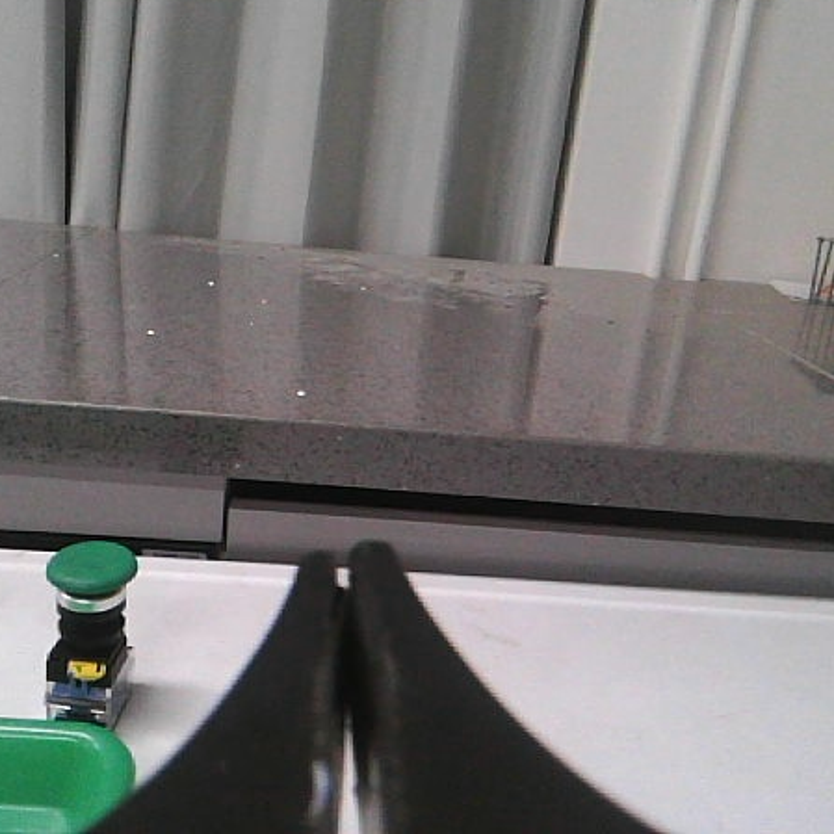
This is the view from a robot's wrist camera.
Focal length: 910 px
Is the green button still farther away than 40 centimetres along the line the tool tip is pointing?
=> no
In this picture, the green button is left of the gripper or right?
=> left
